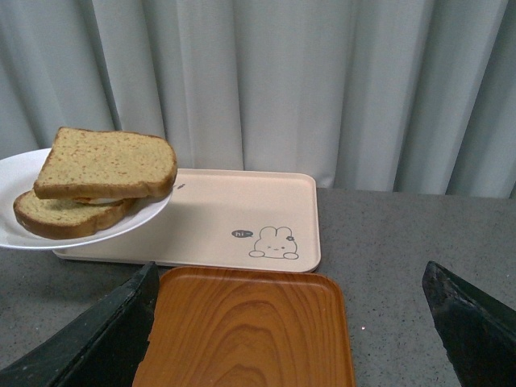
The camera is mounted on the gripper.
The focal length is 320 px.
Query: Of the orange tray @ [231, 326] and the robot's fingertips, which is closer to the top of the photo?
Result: the robot's fingertips
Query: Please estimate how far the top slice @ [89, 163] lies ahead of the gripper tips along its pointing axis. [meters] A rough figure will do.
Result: 0.24 m
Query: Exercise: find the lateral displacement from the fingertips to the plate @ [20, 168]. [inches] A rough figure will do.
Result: 12 in to the left
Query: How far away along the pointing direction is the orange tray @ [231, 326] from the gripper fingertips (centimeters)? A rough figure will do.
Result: 16 cm
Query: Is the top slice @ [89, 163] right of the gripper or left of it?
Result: left
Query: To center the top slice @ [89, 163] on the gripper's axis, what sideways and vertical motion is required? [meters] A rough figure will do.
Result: 0.19 m to the left; 0.07 m down
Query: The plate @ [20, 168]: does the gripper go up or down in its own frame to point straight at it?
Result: down
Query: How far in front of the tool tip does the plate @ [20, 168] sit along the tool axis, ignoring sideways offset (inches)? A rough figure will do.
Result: 11 in
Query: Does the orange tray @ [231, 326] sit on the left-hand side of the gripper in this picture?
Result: yes
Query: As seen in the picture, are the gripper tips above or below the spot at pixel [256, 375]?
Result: above
